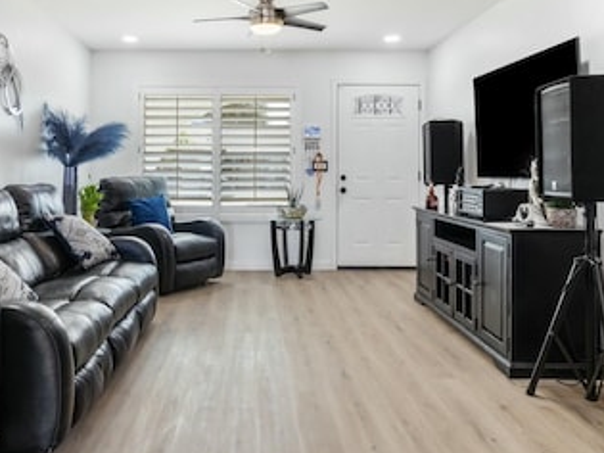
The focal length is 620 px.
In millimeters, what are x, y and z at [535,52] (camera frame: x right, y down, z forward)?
(1615, -1222, 4429)

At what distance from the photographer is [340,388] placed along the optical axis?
3389 millimetres

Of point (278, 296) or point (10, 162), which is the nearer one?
point (10, 162)

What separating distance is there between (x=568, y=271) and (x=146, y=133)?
4731 mm

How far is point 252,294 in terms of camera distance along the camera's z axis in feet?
18.9

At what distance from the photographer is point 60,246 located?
4174 mm

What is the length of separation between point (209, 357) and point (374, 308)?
194 cm

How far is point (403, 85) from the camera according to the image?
23.5ft

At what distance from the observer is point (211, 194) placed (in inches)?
275

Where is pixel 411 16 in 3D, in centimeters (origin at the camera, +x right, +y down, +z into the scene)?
(97, -189, 556)

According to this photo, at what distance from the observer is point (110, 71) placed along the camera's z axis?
6764 mm

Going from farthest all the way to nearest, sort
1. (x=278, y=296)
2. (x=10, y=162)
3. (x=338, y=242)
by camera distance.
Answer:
(x=338, y=242) → (x=278, y=296) → (x=10, y=162)

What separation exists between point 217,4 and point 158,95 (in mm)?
2156

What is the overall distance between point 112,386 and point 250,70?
4.53m

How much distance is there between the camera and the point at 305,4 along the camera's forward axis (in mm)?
4987

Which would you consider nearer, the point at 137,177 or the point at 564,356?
the point at 564,356

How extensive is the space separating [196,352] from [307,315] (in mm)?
1312

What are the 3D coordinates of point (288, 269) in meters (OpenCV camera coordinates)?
(-0.17, 0.46, 6.86)

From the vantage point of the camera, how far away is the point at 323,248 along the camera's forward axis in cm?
721

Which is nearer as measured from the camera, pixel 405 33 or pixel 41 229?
pixel 41 229

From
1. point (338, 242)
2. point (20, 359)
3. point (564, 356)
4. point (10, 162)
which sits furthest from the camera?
point (338, 242)

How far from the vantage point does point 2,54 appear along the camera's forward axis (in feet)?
13.9

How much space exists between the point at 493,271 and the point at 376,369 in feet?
3.07
